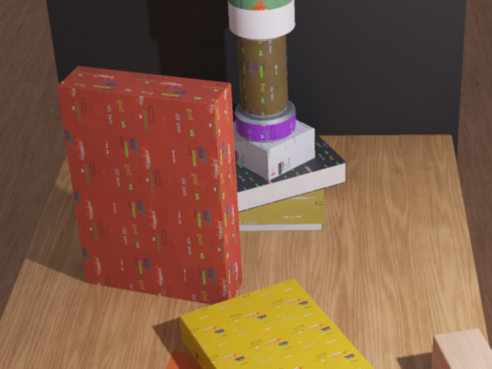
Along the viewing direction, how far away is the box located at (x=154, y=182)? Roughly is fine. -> 134 cm.
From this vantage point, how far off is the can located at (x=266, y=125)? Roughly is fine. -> 154 cm.
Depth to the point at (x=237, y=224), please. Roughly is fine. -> 139 cm.
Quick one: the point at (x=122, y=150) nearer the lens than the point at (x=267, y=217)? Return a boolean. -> True
